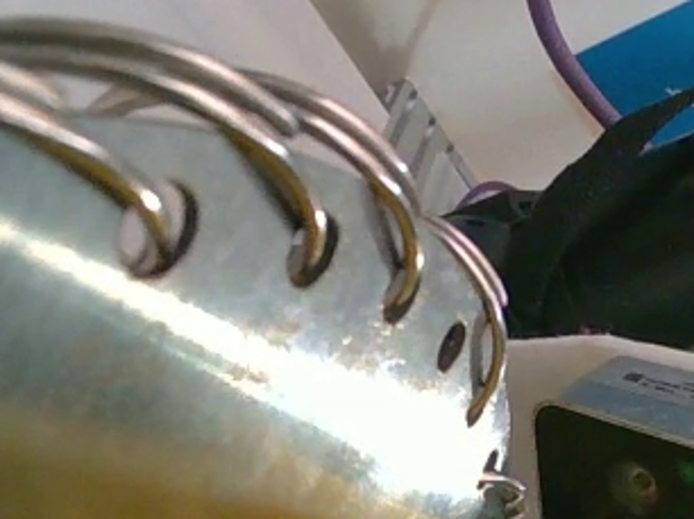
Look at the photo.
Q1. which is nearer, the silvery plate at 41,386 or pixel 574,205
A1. silvery plate at 41,386

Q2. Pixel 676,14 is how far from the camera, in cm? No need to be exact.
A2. 66

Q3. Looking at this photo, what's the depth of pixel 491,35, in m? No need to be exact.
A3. 0.71

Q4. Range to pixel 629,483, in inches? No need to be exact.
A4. 6

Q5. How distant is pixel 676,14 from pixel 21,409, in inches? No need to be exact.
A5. 27

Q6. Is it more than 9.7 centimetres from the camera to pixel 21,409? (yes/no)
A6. no

